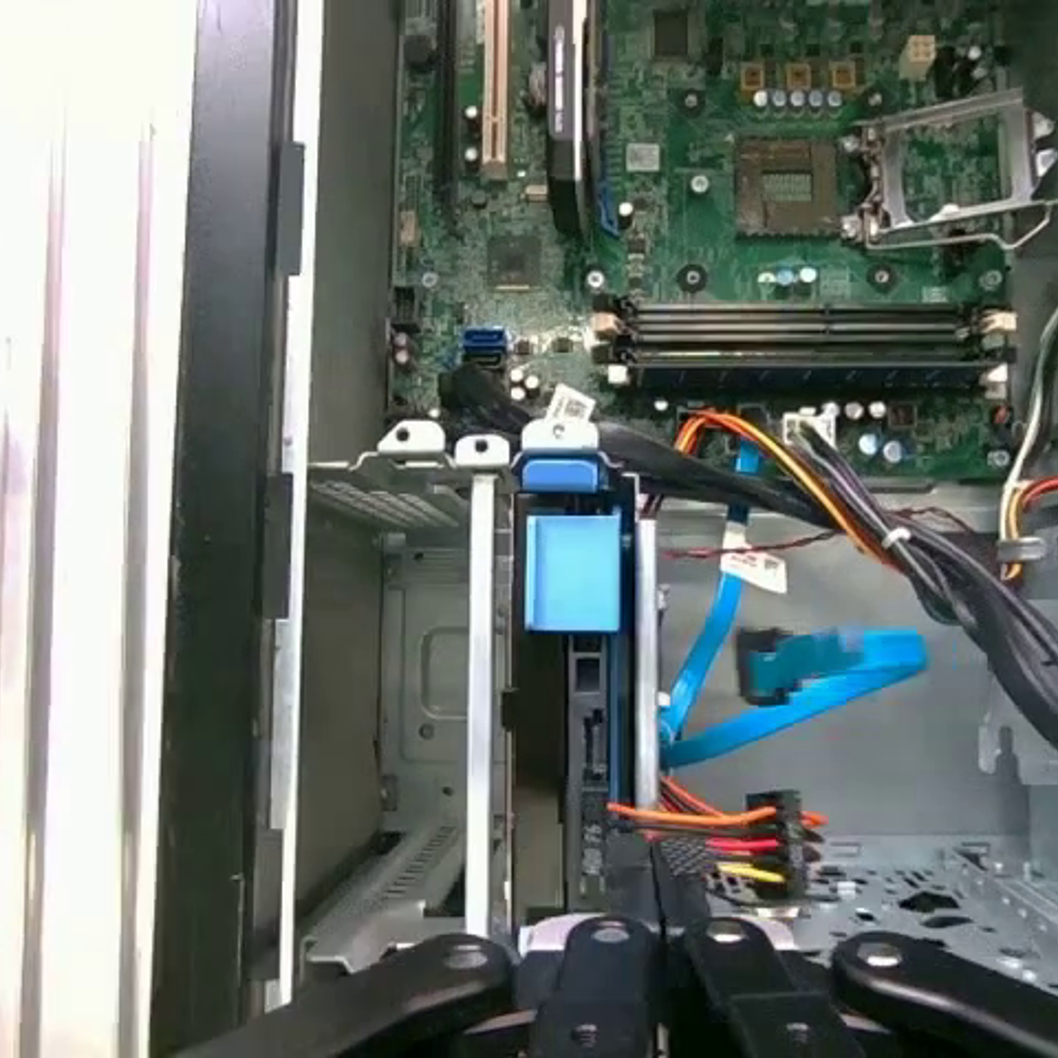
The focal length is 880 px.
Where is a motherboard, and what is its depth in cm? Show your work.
Pixel: (635, 188)
Opposite edges: (395, 242), (1003, 242)
Size in the image = 1003 - 395 = 608 px
True size ≈ 23.3 cm
Depth = focal length · true size / size in the image = 880 · 23.3 / 608 = 33.7 cm
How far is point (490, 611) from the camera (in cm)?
19.0
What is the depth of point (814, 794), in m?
0.333
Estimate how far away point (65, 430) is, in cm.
35.4
